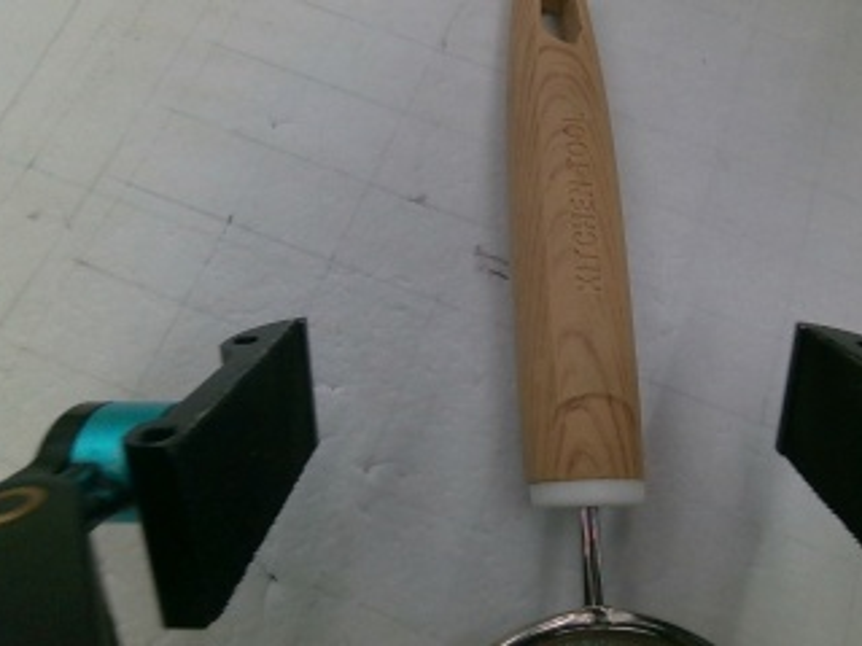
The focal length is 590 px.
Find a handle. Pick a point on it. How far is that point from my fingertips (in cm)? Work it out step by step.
Where the fingertips would meet: pixel (543, 356), depth: about 11.2 cm
Handle: pixel (580, 397), depth: about 9.6 cm
Ahead = object depth - fingertip depth = 9.6 - 11.2 = -1.6 cm
Right of the fingertips: about 0.5 cm
Down from the fingertips: about 0.6 cm
Straight-line distance = sqrt(ahead^2 + right^2 + down^2) = sqrt((-1.6)^2 + 0.5^2 + 0.6^2) = 1.8 cm
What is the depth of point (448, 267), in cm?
12.4
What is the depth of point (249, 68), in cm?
13.5
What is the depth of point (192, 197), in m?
0.12
